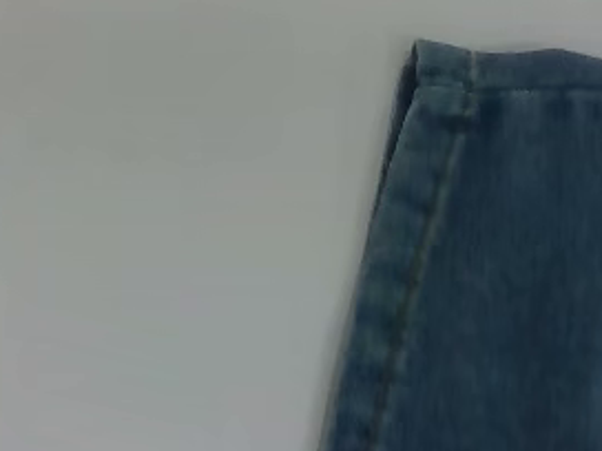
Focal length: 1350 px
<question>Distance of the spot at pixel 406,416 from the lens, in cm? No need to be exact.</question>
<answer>39 centimetres</answer>
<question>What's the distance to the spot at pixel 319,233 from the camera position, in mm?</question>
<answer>413 millimetres</answer>
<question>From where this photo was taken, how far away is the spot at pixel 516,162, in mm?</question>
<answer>423 millimetres</answer>
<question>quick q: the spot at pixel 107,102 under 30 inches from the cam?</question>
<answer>yes</answer>
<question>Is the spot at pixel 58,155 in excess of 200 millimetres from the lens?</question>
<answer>yes</answer>
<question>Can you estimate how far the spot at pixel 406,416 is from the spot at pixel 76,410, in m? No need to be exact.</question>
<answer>0.09 metres</answer>
